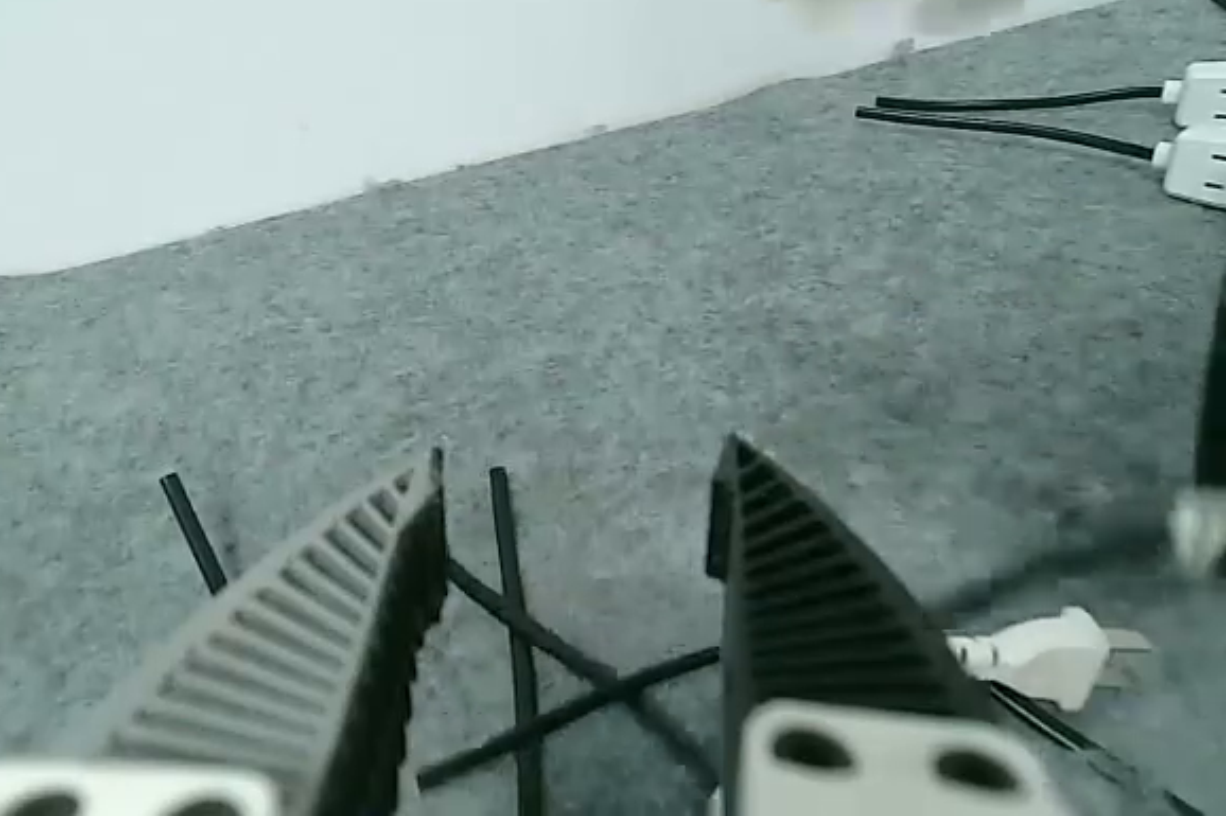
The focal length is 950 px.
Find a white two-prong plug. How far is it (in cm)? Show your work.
Pixel: (1055, 658)
Edge pixels: (1031, 695), (1061, 613)
Size in pixels = √((1061 − 1031)² + (695 − 613)²) = 87 px
Real size ≈ 2.1 cm
Depth = focal length × real size / size in pixels = 950 × 2.1 / 87 = 22.9 cm
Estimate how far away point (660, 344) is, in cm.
36.7
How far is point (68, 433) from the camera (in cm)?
35.7
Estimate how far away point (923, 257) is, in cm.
39.6
